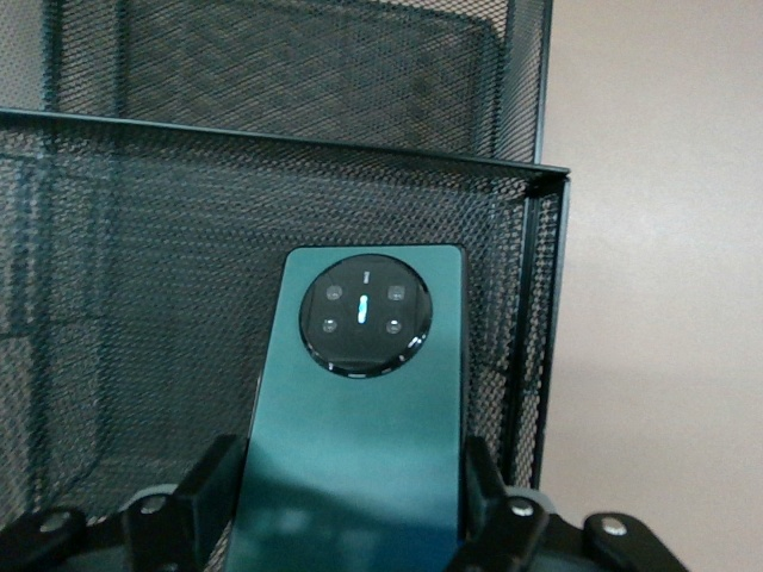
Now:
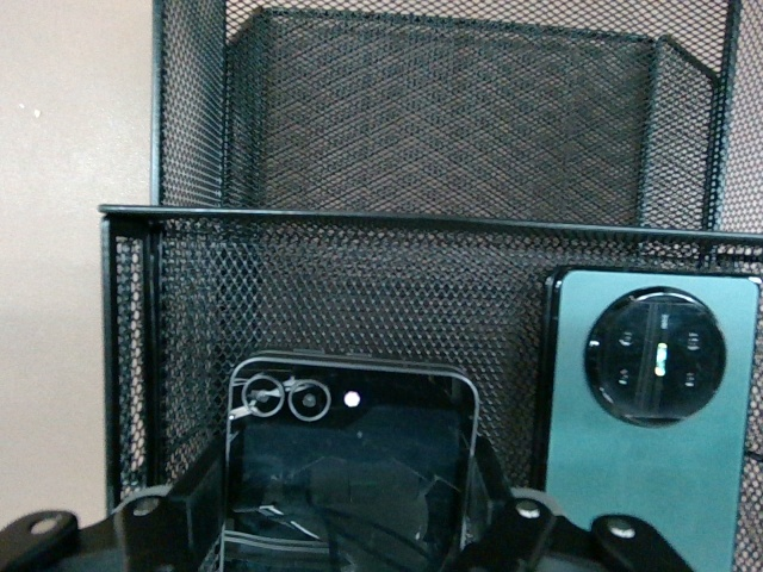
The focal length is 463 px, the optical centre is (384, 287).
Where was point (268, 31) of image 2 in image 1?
out of view
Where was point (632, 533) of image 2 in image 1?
on the gripper
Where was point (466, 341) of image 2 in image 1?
hidden
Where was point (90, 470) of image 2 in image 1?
out of view
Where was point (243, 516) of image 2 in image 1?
moved
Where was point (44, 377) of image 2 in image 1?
out of view
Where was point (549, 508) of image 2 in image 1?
on the gripper
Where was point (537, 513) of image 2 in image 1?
on the gripper
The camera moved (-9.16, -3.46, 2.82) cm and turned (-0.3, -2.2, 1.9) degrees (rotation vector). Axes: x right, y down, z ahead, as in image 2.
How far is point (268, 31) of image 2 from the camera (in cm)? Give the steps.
Match in image 1: out of view, so can't triangulate
Depth by eye ≈ 27.3 cm
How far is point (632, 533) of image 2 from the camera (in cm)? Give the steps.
Match in image 1: it moves with the camera, so can't triangulate
Depth by eye ≈ 9.8 cm
